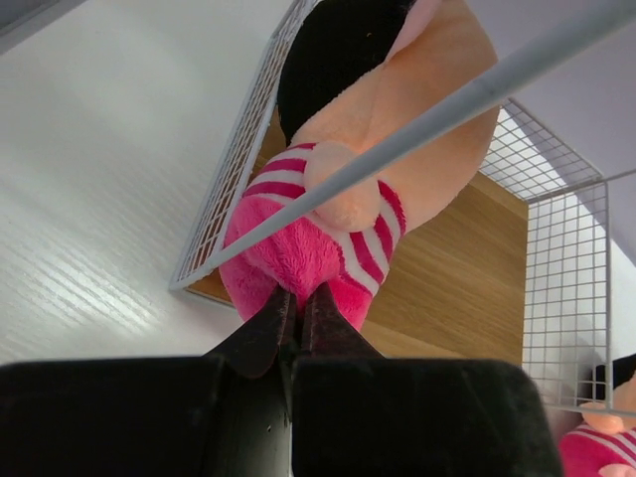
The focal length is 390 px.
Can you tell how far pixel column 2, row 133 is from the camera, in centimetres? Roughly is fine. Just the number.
19
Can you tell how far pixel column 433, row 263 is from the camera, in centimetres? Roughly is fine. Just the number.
31
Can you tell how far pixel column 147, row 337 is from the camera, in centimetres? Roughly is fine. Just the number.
21
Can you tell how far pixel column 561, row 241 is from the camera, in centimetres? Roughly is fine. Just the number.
43
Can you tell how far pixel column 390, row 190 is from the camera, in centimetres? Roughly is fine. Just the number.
14
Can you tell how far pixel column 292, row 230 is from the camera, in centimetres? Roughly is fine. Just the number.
13
